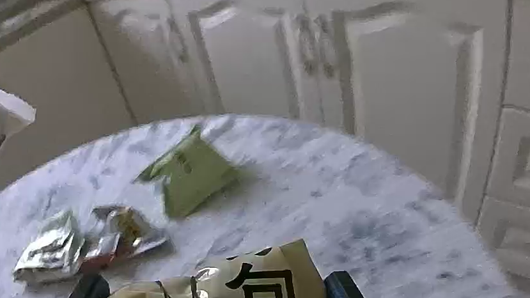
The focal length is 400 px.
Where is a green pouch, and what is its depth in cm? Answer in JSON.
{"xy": [190, 169], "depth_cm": 31.9}
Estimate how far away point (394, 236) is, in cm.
23.7
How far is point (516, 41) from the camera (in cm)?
46.1
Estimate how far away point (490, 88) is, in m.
0.54
